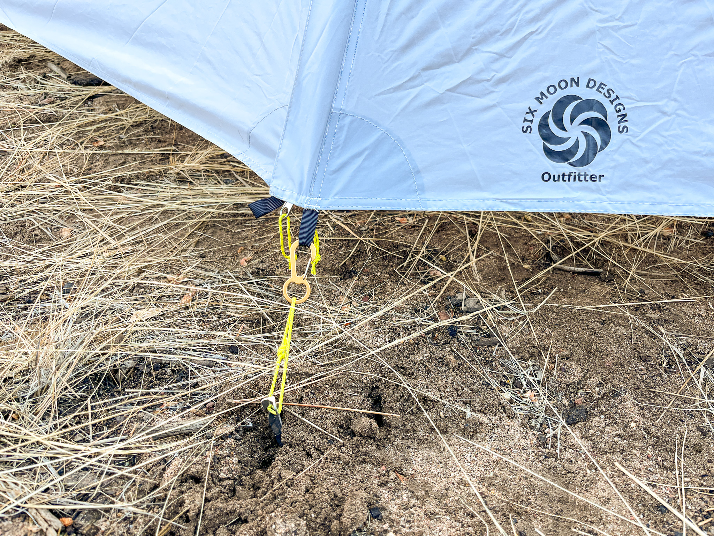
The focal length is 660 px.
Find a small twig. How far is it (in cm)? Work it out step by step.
Location: (337, 408)
Edges: (256, 402), (400, 415)
Size in pixels = sqrt((400 - 256)**2 + (415 - 402)**2) = 145 px
True size ~ 14.3 cm
Distance from the camera = focal length * true size / size in pixels = 660 * 14.3 / 145 = 65.1 cm
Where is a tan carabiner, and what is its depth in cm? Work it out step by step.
Location: (295, 273)
Edges: (295, 302), (298, 242)
Size in pixels = sqrt((298 - 295)**2 + (302 - 242)**2) = 60 px
True size ~ 5.4 cm
Distance from the camera = focal length * true size / size in pixels = 660 * 5.4 / 60 = 59.4 cm
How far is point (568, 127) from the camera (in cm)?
64.2
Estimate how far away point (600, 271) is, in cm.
83.1
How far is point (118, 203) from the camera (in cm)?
88.0
